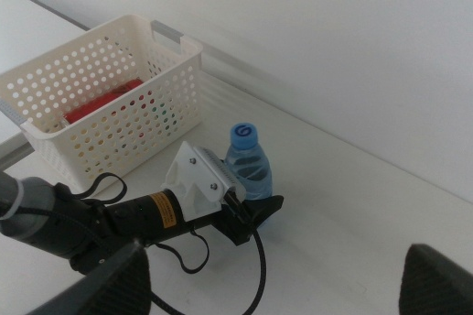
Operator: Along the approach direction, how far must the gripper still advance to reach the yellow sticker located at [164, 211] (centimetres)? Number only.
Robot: 30.4
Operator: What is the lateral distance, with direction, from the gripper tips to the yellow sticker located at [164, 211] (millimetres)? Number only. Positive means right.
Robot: -103
